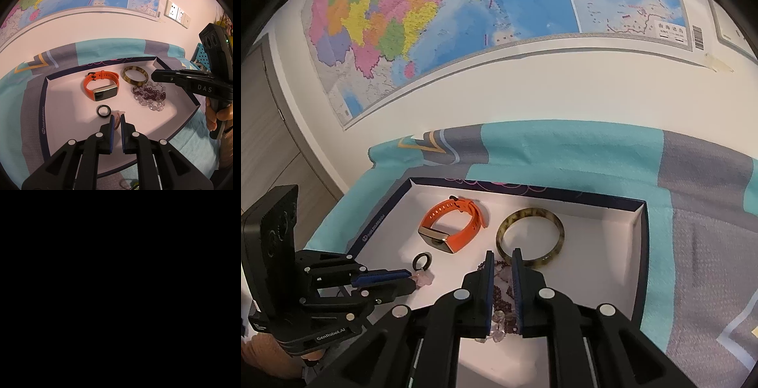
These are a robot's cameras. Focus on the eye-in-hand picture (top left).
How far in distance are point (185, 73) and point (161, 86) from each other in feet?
0.241

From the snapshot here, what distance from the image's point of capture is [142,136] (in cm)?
7.4

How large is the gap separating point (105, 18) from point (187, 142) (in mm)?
376

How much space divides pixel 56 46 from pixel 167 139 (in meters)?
0.340

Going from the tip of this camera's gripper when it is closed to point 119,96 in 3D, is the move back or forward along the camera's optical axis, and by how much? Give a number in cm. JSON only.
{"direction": "forward", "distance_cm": 3.7}

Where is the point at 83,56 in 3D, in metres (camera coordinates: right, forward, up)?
(-0.104, 0.244, 0.117)

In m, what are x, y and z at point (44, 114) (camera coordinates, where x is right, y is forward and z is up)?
(-0.116, 0.105, -0.033)

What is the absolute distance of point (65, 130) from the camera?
115 mm

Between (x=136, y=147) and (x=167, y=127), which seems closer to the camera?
(x=136, y=147)

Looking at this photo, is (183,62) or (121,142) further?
(183,62)

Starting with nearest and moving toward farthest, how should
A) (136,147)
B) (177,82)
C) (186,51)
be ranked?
(136,147) → (177,82) → (186,51)

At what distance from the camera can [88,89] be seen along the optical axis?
5.64 inches

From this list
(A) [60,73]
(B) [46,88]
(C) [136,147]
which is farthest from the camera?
(A) [60,73]

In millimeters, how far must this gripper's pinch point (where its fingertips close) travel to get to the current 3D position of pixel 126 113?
24

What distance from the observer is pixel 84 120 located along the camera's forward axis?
13.1 cm

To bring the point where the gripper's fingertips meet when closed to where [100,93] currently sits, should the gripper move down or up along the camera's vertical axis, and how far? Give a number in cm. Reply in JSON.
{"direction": "up", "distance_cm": 3.6}

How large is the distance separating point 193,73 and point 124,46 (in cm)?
23.4

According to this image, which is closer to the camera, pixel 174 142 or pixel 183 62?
pixel 174 142

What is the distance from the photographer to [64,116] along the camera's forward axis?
0.128m

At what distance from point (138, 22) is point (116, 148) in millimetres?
364

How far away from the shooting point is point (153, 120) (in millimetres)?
144

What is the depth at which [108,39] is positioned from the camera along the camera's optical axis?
24.9cm

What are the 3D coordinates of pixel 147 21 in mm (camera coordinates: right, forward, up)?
(116, 243, 275)

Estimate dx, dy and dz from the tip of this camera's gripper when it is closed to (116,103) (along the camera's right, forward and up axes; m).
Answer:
(-0.001, 0.027, 0.019)

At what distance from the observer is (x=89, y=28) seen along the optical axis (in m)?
0.202

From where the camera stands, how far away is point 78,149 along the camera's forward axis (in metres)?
0.062
